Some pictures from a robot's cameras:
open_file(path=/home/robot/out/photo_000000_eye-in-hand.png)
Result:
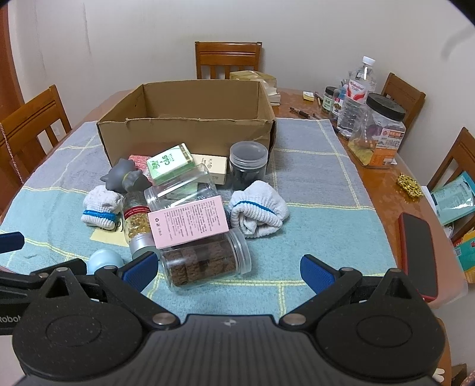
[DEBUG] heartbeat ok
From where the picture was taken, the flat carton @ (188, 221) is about 22.3 cm away.
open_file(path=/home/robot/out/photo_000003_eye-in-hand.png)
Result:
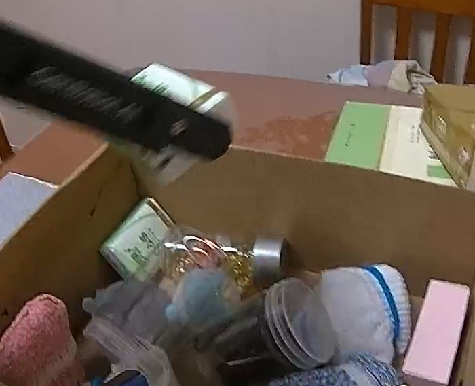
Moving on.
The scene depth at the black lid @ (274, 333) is 27.3 cm.
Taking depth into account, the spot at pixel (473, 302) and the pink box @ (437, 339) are 3.6 cm apart.
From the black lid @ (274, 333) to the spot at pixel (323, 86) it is 46.7 cm.
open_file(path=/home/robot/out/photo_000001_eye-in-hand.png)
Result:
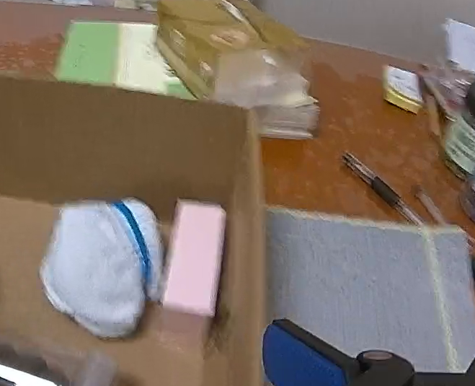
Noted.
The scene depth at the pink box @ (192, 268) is 30.6 cm.
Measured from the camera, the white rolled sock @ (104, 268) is 29.5 cm away.
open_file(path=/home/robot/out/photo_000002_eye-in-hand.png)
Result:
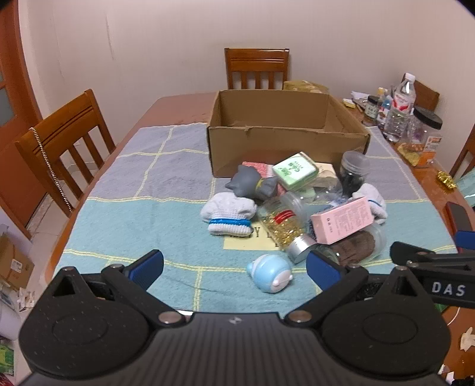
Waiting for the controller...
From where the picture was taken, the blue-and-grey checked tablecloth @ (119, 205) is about 37.4 cm away.
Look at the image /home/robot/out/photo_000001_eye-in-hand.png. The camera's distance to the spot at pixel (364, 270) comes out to 38.4 cm.
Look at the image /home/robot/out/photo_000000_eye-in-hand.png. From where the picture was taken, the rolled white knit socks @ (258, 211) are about 26.4 cm away.
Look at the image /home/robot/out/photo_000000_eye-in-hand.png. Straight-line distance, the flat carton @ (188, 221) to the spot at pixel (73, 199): 26.9 cm.
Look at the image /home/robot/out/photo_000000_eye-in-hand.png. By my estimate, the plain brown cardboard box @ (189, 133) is 31.8 cm from the camera.
